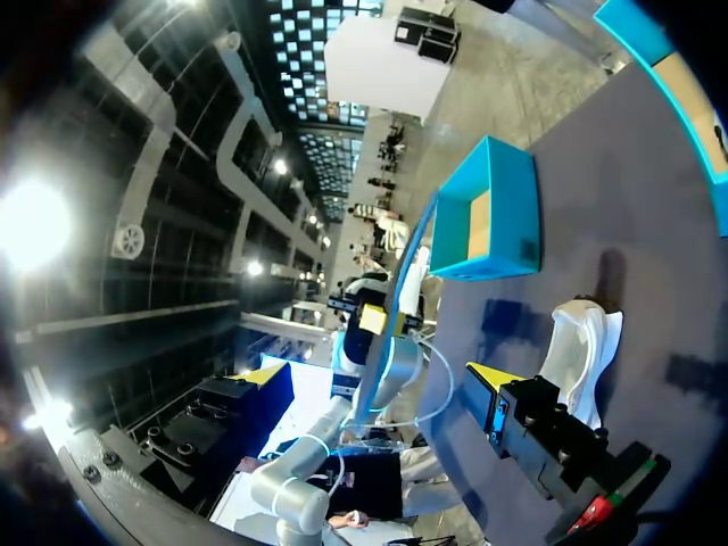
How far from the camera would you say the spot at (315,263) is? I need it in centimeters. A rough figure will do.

That's 753cm.

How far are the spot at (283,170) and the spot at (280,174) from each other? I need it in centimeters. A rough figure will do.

Approximately 22cm.

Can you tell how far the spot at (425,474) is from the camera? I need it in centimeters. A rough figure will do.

Close to 88cm.

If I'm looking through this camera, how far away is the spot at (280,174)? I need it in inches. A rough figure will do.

The spot at (280,174) sits about 255in away.

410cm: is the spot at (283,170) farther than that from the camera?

Yes.

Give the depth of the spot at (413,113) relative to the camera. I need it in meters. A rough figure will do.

Maybe 5.08m.

